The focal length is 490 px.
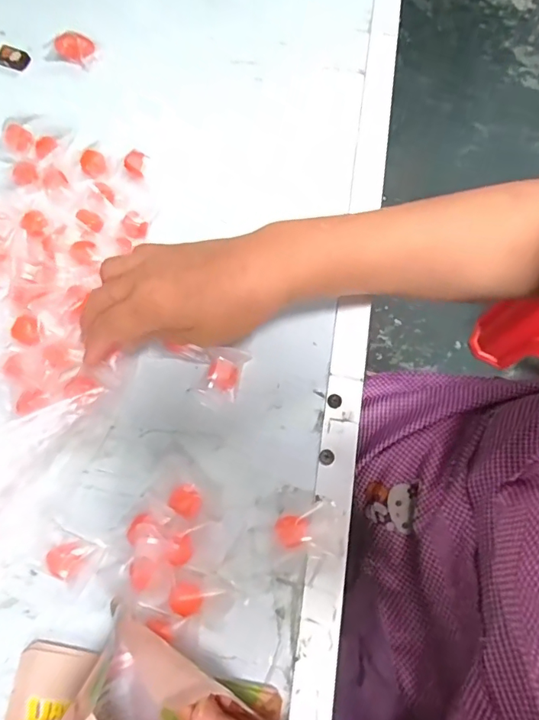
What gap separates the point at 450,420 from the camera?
0.38m

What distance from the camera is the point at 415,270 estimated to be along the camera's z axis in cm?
31.3

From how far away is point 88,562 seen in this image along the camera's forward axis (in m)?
0.31

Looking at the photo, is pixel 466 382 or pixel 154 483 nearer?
pixel 154 483

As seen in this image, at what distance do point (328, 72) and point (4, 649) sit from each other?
1.642ft

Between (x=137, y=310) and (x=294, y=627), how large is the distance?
0.21 m

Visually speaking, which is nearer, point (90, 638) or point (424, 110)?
point (90, 638)

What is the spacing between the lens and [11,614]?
306 mm

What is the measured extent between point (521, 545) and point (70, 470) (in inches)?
10.87

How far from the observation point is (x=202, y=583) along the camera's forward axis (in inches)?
11.69

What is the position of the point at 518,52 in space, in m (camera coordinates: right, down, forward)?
(0.683, -0.841, 1.339)

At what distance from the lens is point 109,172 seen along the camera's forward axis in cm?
40.0

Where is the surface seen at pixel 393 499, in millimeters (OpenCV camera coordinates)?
(98, 110, 386)

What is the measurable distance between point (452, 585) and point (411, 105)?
1214 millimetres

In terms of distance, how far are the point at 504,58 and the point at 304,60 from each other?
48.12 inches

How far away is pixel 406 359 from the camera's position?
3.323 feet

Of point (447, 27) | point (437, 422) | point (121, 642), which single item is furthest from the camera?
point (447, 27)

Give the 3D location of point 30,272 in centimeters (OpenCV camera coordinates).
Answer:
(-17.0, -6.2, 34.9)

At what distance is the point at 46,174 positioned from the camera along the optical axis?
15.14 inches

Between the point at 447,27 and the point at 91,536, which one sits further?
the point at 447,27

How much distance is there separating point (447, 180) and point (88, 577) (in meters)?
1.22

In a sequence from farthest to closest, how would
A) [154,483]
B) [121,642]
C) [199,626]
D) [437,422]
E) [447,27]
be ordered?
[447,27]
[437,422]
[154,483]
[199,626]
[121,642]

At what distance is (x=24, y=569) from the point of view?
0.31 meters
